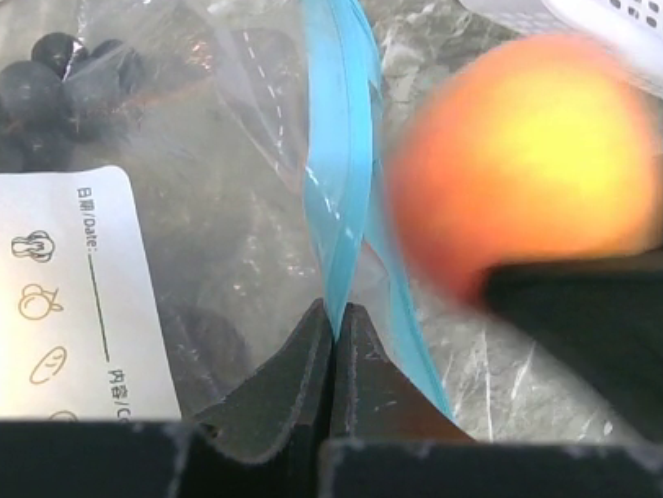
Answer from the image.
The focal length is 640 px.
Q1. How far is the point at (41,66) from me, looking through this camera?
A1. 24 centimetres

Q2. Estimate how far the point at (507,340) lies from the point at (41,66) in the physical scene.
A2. 26 centimetres

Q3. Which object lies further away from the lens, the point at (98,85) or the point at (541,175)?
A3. The point at (98,85)

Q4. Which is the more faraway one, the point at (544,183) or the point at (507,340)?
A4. The point at (507,340)

